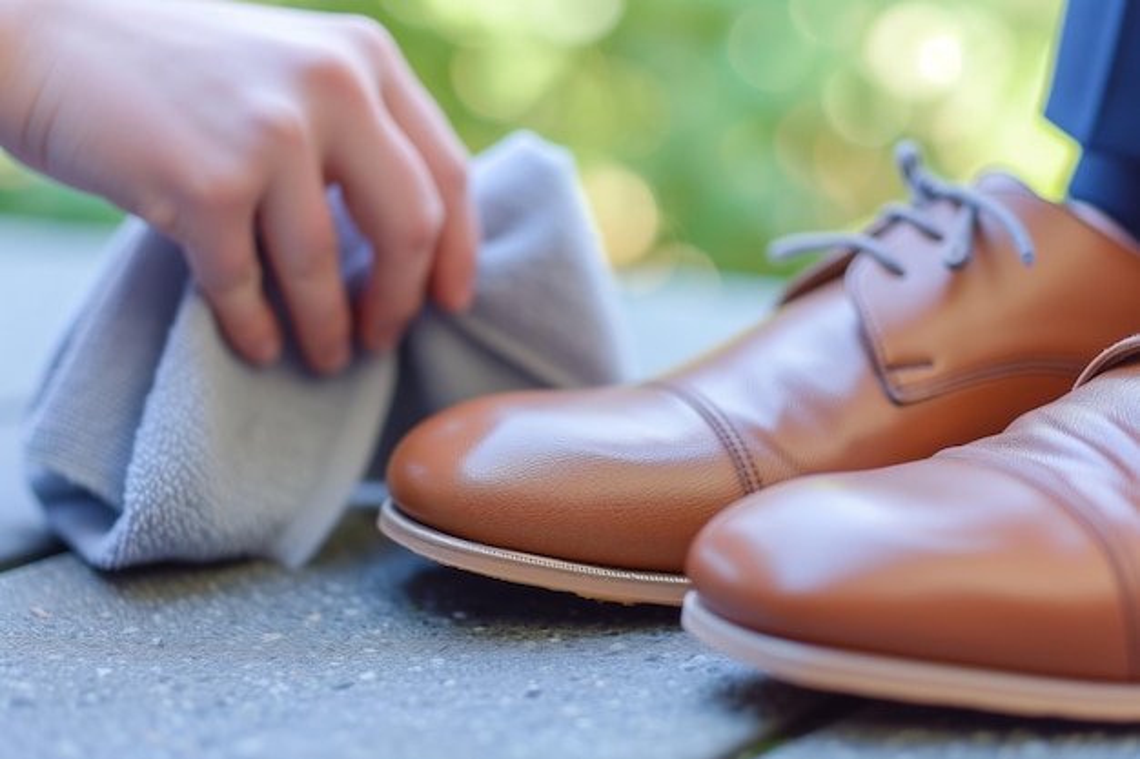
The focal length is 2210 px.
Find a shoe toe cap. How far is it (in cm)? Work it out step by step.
Position in the image: (916, 570)
Endpoints: (694, 541), (1117, 599)
Apparent size = sqrt((1117 - 694)^2 + (599 - 541)^2) = 427 px
True size ≈ 9.9 cm
Depth = focal length * true size / apparent size = 2210 * 9.9 / 427 = 51.2 cm
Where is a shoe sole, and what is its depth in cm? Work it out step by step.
Position in the image: (532, 566)
Endpoints: (383, 530), (681, 599)
Apparent size = sqrt((681 - 383)^2 + (599 - 530)^2) = 306 px
True size ≈ 8.4 cm
Depth = focal length * true size / apparent size = 2210 * 8.4 / 306 = 60.7 cm
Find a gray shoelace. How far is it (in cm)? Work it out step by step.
Position in the image: (916, 219)
Endpoints: (769, 246), (1017, 217)
Apparent size = sqrt((1017 - 769)^2 + (246 - 217)^2) = 250 px
True size ≈ 7.8 cm
Depth = focal length * true size / apparent size = 2210 * 7.8 / 250 = 69.0 cm
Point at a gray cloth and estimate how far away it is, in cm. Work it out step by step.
Position in the image: (283, 425)
Endpoints: (37, 485), (605, 266)
Apparent size = sqrt((605 - 37)^2 + (485 - 266)^2) = 609 px
True size ≈ 19.3 cm
Depth = focal length * true size / apparent size = 2210 * 19.3 / 609 = 70.0 cm
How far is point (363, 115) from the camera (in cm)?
67.3
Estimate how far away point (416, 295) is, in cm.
72.2
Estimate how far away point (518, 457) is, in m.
0.612
